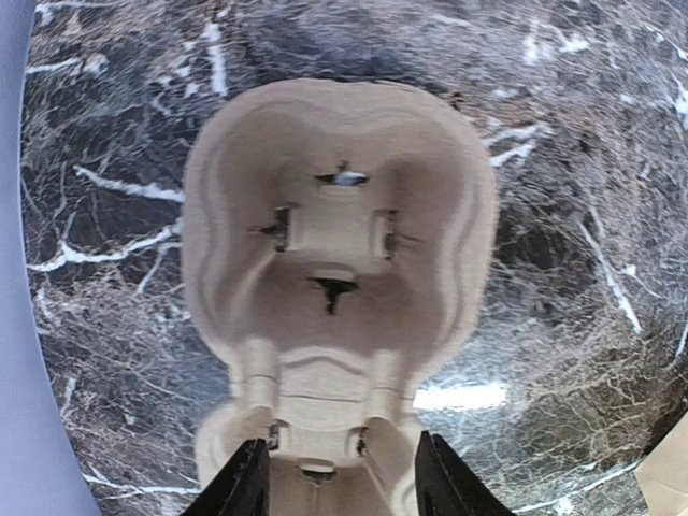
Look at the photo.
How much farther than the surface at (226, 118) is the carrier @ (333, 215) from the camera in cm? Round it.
4cm.

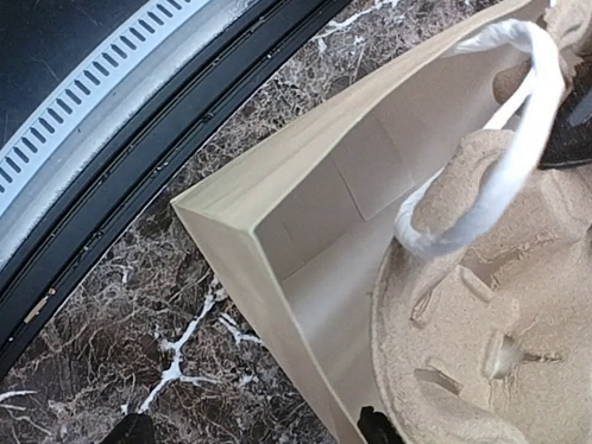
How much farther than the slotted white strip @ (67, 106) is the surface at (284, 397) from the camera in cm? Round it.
7cm.

